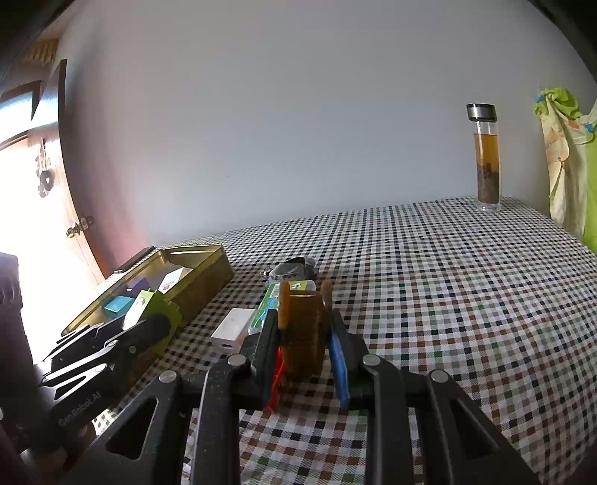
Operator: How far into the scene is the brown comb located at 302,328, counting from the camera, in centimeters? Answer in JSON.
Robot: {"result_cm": 10.9}
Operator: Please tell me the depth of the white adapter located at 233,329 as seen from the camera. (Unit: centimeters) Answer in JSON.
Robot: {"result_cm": 20.0}
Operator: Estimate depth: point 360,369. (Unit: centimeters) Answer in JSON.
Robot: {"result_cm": 7.4}
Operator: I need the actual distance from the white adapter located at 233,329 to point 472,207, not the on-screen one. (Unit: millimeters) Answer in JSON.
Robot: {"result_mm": 480}
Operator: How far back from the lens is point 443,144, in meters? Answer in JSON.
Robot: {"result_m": 0.382}
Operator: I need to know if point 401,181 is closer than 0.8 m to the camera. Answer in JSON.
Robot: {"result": true}
